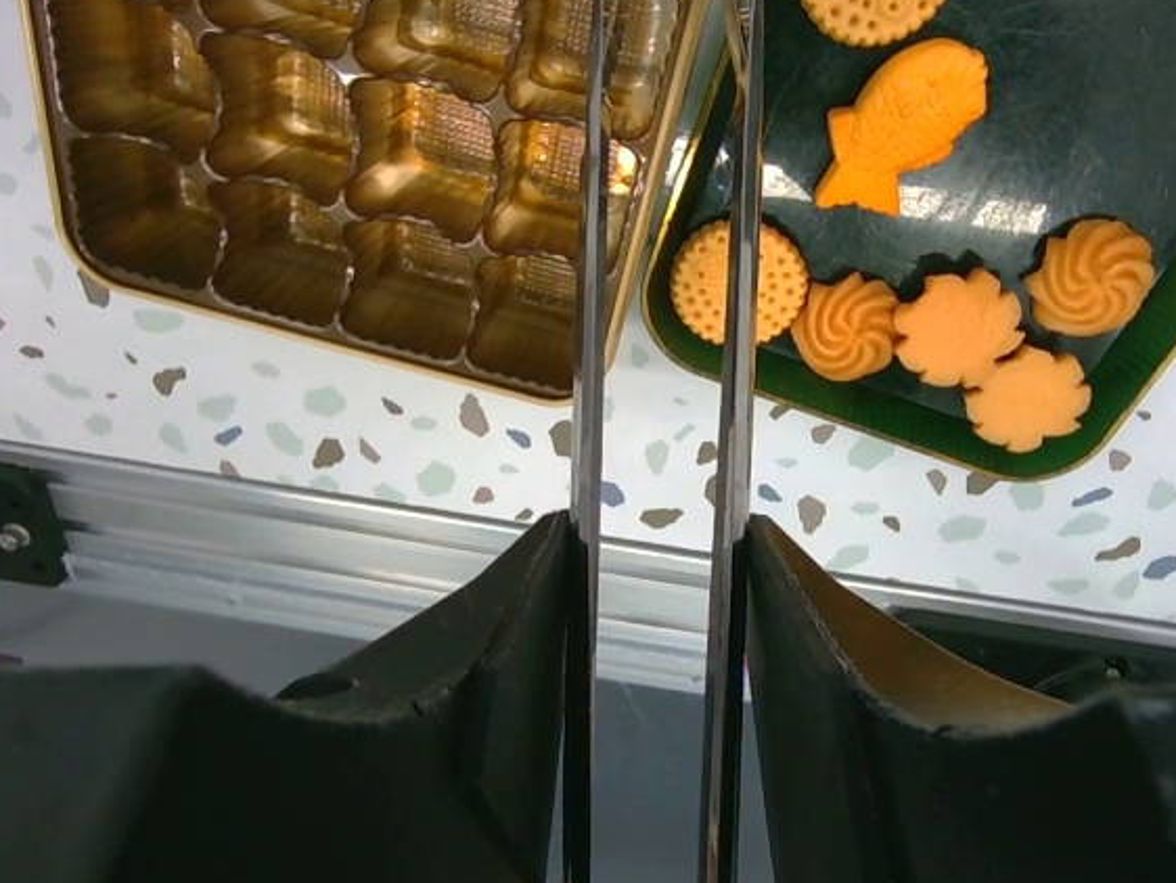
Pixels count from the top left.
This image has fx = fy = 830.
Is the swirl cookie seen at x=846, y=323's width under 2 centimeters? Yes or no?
No.
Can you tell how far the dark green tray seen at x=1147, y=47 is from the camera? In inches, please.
9.9 inches.
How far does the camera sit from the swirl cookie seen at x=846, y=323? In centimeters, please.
29.5 centimeters.
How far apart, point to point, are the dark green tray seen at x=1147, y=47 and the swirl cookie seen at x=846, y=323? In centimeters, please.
12.5 centimeters.
